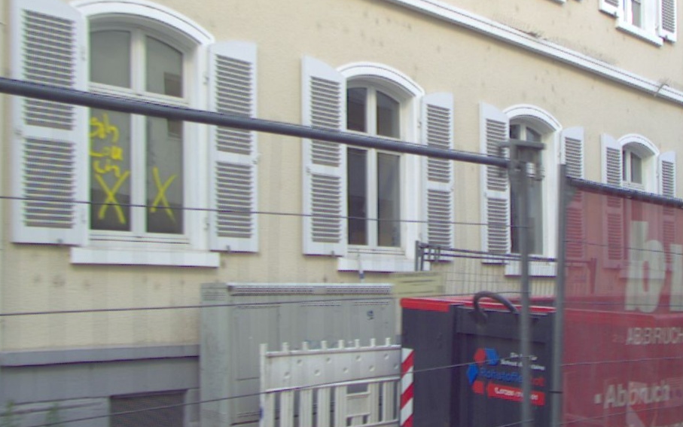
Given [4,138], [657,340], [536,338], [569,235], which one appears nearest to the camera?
[536,338]

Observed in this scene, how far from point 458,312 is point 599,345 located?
289cm

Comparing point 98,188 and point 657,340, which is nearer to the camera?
point 657,340

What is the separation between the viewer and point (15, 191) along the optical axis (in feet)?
20.2

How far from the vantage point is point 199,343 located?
22.9 feet

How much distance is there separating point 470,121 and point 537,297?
272 inches

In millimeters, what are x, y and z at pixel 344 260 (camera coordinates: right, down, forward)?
(43, 503, 8137)

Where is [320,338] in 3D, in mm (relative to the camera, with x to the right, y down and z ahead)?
(-195, 1147, 7068)

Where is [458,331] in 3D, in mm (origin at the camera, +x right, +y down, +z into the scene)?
(981, 950, 6158)

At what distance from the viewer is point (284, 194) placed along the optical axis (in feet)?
25.4

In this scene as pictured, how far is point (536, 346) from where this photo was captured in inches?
116

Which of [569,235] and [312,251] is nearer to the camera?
[569,235]

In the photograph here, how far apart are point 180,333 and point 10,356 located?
150 cm

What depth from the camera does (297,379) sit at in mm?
6485

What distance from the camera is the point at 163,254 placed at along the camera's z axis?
22.5 ft

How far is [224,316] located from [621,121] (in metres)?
8.03

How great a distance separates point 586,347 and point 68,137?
481 centimetres

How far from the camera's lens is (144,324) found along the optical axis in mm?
6725

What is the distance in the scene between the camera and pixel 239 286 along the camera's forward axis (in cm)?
656

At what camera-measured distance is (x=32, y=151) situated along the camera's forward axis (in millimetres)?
6251

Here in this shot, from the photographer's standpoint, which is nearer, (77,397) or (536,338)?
(536,338)

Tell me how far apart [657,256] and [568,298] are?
29.6 inches

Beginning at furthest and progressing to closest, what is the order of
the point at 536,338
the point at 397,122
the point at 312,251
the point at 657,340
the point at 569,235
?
the point at 397,122
the point at 312,251
the point at 657,340
the point at 569,235
the point at 536,338
